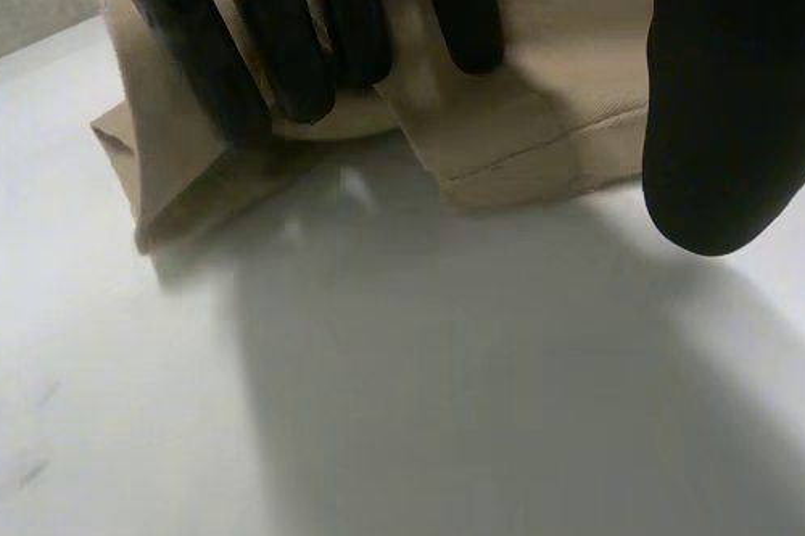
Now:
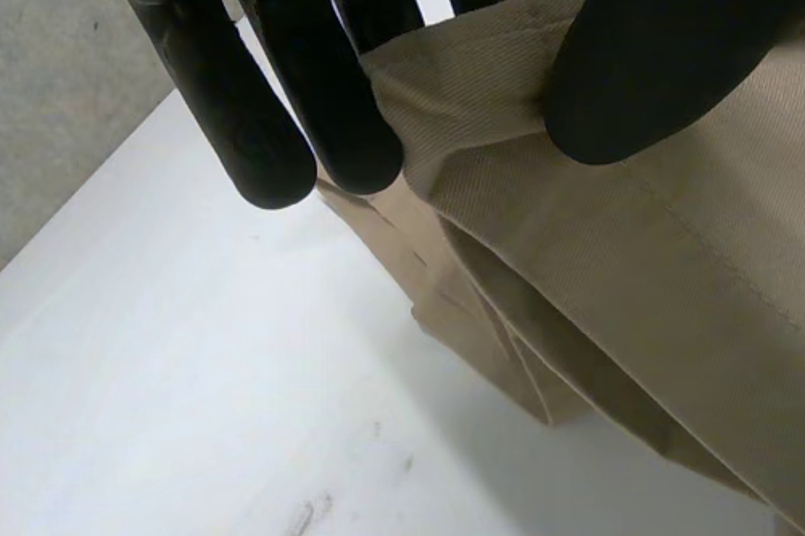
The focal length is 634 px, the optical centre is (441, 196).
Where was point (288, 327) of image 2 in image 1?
[83, 219]
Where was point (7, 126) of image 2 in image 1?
out of view
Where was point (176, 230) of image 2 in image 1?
[84, 87]
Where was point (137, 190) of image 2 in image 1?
[91, 45]
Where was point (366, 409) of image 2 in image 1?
[65, 358]
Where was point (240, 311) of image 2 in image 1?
[59, 184]
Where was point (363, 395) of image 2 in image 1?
[78, 336]
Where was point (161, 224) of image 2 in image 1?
[79, 79]
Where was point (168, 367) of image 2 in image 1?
out of view
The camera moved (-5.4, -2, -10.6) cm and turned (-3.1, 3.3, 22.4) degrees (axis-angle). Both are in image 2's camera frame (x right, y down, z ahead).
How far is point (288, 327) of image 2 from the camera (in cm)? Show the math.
Match in image 1: (83, 219)
Lens distortion: small
With the camera's turn undone = (83, 219) rotated by (3.1, -3.3, -22.4) degrees = (67, 331)
Shift in x = 67 − 288 = -221 px
Pixels from centre = 67 − 441 = -374 px
Depth = (focal length × move right − pixels from centre × move ahead) ÷ shift = (634 × (-5.4) − (-374) × (-10.6)) ÷ (-221) = (-3423.6 − 3964.4) ÷ (-221) = -7388 ÷ (-221) = 33.4 cm
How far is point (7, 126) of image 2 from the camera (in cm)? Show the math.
Match in image 1: out of view, so can't triangulate
Estimated depth ≈ 63.9 cm
